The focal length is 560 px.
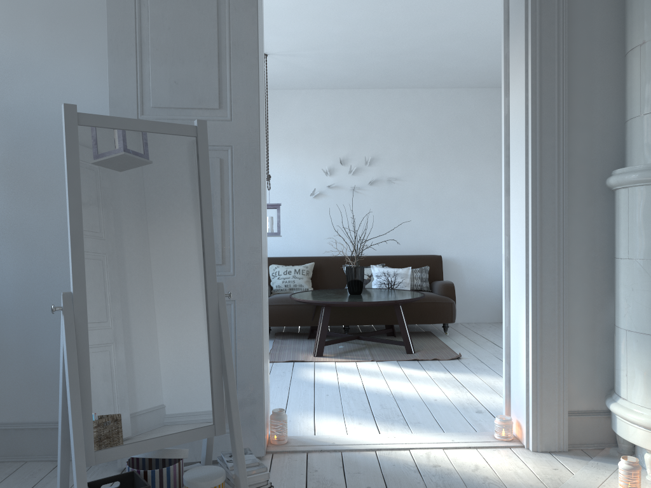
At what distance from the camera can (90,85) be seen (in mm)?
2698

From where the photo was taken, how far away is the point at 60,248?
2719 millimetres

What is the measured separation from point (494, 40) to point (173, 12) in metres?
3.47

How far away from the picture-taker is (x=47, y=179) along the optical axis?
2.71 m

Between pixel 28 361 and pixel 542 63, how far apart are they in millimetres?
2857

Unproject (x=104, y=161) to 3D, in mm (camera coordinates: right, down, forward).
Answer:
(-726, -306, 1851)

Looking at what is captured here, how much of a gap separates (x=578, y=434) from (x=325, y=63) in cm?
423

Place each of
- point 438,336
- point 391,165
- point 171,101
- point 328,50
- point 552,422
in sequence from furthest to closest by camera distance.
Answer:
point 391,165
point 438,336
point 328,50
point 552,422
point 171,101

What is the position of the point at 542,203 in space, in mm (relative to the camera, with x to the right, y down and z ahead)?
(1043, -244, 2708)

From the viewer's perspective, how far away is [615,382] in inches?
103

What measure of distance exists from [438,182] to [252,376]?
4.64 meters

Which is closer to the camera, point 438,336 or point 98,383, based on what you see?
point 98,383

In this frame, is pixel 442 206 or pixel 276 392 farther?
pixel 442 206

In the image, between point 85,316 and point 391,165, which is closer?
point 85,316

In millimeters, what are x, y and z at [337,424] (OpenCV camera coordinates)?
(70, 962, 3179)

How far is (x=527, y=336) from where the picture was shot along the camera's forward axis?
2767mm

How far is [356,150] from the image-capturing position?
6.70m

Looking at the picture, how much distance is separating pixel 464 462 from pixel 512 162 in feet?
4.93

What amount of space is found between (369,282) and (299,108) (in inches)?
87.7

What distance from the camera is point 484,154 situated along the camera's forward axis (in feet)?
22.1

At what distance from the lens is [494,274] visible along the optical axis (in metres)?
6.78

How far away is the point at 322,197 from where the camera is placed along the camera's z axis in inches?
264

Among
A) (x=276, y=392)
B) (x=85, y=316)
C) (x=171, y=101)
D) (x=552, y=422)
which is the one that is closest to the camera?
(x=85, y=316)
